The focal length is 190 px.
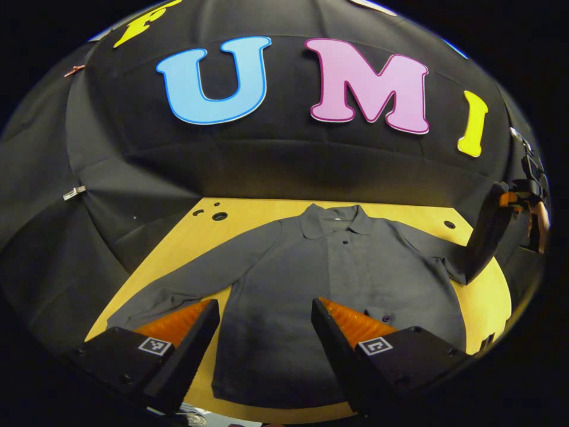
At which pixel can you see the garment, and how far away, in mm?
(336, 284), 348 mm

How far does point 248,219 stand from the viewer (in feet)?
1.940

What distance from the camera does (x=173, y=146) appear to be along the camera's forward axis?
50.6cm

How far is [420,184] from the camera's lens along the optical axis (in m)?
0.510

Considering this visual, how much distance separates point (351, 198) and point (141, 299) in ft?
2.261

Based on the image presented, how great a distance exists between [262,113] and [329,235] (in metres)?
0.406

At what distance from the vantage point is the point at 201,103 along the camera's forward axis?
0.399 metres

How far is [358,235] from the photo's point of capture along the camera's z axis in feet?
1.582

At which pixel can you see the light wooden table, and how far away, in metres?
[248,213], 0.620 metres

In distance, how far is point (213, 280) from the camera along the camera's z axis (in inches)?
14.00

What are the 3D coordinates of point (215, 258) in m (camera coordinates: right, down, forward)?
(-0.163, 0.123, 0.418)

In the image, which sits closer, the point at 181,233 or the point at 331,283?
the point at 331,283

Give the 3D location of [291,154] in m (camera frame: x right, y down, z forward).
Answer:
(0.024, -0.193, 0.523)

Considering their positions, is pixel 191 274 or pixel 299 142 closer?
pixel 191 274

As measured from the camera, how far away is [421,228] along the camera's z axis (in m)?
0.487

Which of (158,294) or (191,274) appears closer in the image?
(158,294)

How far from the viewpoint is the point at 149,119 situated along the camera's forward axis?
42.1 centimetres

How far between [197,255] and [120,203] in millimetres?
455

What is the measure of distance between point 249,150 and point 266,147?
0.170 feet
